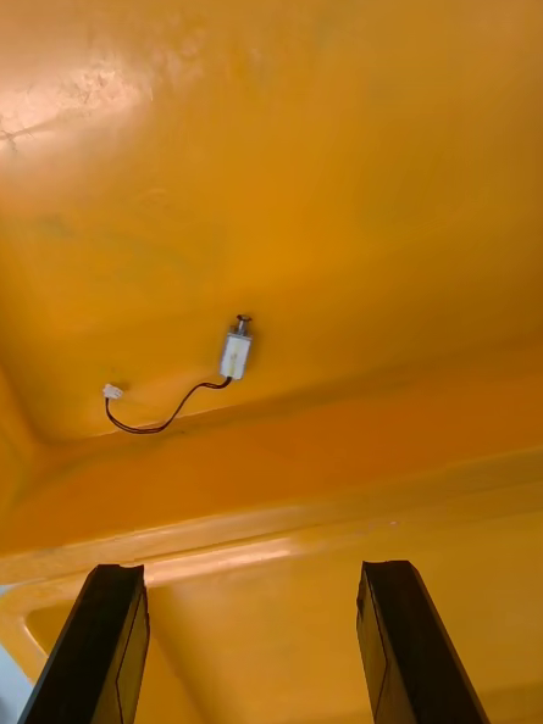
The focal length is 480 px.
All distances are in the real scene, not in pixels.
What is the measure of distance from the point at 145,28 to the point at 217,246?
0.080 meters

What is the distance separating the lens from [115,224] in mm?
191

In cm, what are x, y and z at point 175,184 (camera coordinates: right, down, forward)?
(-3.8, -6.9, 18.5)

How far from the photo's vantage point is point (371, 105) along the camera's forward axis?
0.175 meters

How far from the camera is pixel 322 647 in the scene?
31.1 centimetres

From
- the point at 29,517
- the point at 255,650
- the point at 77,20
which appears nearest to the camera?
the point at 77,20

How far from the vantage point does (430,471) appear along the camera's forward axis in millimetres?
170

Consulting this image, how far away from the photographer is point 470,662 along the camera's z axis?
0.322 m

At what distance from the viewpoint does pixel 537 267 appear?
205 millimetres

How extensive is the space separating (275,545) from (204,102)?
0.167 meters

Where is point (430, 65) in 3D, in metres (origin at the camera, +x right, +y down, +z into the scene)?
(0.057, -0.107, 0.170)

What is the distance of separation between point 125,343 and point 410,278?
0.421 feet

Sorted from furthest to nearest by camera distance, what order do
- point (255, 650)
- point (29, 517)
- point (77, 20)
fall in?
point (255, 650) > point (29, 517) > point (77, 20)

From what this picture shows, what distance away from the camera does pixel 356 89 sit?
173mm

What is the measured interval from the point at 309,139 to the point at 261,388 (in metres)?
0.108

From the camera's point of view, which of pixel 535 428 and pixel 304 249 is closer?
pixel 535 428

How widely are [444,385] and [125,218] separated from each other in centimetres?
15.1

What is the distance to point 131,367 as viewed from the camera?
0.719ft

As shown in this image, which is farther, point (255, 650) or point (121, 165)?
point (255, 650)

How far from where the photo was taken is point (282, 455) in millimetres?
195

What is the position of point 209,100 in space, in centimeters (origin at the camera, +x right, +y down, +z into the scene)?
(-2.3, -9.6, 17.2)

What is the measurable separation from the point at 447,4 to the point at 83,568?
244 millimetres
